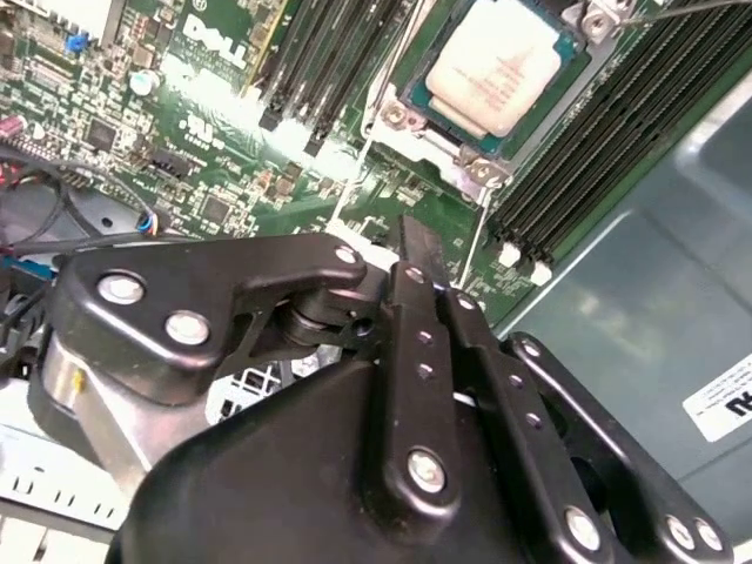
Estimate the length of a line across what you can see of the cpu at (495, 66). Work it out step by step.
True size ≈ 4.3 cm
Edge pixels: (452, 35), (538, 97)
Size in pixels = √((538 − 452)² + (97 − 35)²) = 106 px
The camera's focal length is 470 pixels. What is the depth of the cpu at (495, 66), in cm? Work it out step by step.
Depth = focal length × true size ÷ size in pixels = 470 × 4.3 ÷ 106 = 19.1 cm
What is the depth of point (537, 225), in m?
0.227
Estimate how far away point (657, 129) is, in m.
0.200
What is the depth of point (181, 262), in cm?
8.2
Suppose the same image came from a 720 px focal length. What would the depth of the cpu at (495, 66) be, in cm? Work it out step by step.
Depth = focal length × true size ÷ size in pixels = 720 × 4.3 ÷ 106 = 29.2 cm
